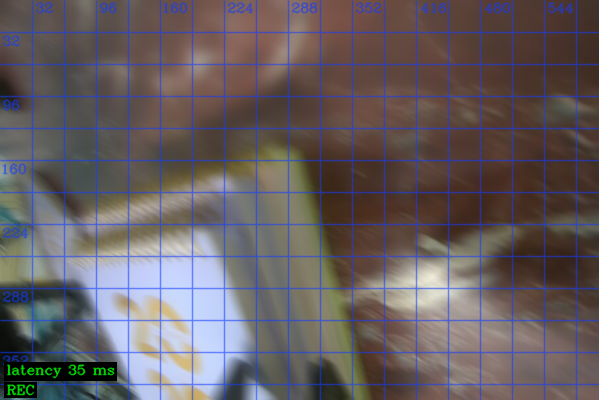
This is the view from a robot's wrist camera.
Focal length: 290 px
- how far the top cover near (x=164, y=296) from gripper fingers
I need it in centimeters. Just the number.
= 5.7
